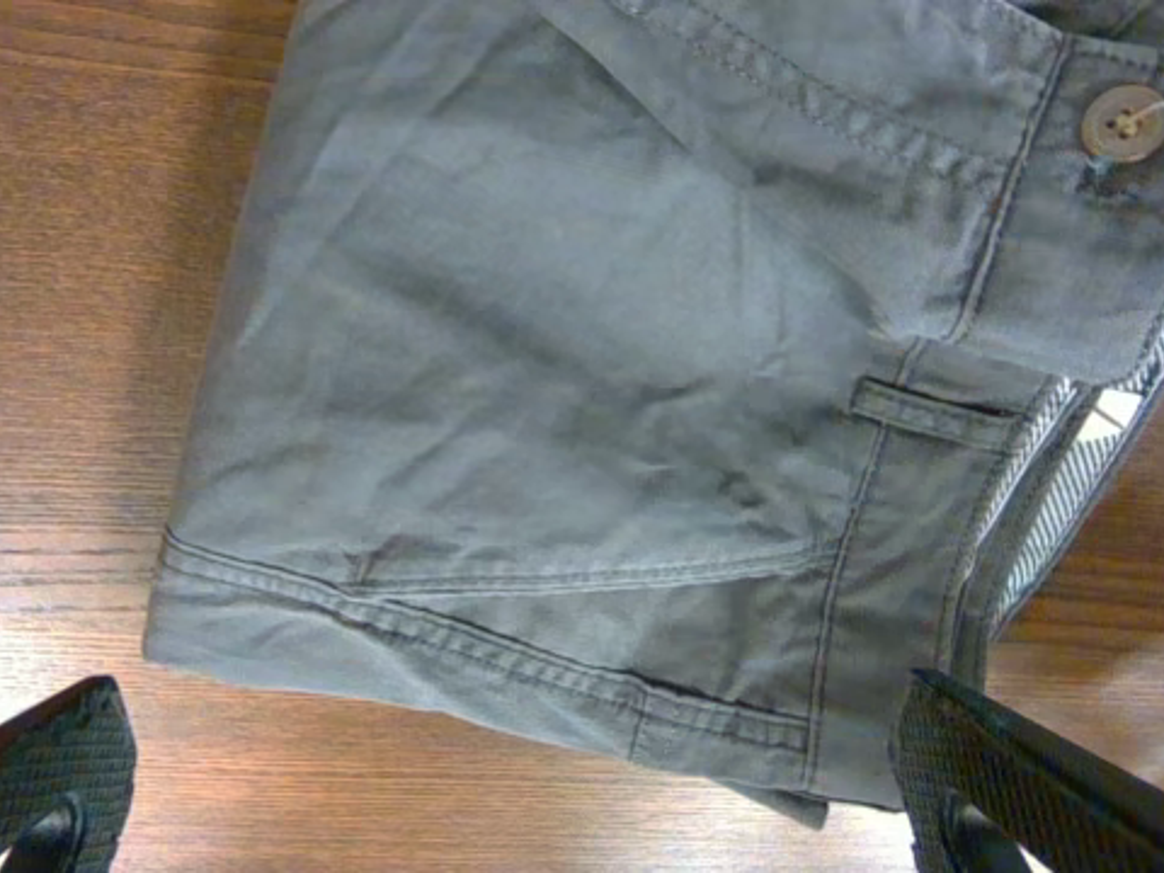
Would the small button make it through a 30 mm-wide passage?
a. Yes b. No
a
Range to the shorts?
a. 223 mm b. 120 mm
a
